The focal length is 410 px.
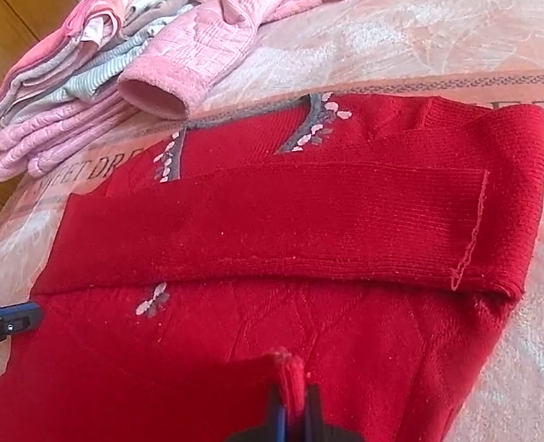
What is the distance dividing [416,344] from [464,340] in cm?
2.4

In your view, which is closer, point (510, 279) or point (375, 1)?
point (510, 279)

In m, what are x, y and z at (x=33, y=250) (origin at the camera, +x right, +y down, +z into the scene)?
(-0.326, 0.027, 0.498)

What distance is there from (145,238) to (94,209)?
0.468 feet

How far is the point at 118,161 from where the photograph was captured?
52.4 centimetres

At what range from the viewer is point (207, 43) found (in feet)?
1.687

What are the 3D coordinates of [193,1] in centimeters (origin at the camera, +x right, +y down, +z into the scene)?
(-13.7, -38.8, 64.0)

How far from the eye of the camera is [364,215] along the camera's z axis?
0.240m

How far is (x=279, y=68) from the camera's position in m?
0.478

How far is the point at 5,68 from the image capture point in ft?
5.472

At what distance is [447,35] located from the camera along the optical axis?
0.378 meters

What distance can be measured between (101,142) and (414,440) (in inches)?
24.18

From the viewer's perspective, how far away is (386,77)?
36.3cm

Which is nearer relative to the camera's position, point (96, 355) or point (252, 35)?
point (96, 355)

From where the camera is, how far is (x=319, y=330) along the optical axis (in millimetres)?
213

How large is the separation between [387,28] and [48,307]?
18.95 inches

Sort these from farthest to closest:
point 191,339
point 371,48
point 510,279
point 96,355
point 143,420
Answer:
point 371,48 → point 96,355 → point 191,339 → point 143,420 → point 510,279

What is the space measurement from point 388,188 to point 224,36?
0.384 metres

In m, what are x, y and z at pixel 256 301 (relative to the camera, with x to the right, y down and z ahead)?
(-0.010, 0.048, 0.244)

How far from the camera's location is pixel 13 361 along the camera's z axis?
33.7 centimetres

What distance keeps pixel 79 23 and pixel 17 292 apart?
406 millimetres

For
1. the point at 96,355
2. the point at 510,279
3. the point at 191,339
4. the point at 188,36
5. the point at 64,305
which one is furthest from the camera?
the point at 188,36

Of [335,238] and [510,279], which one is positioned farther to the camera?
[335,238]
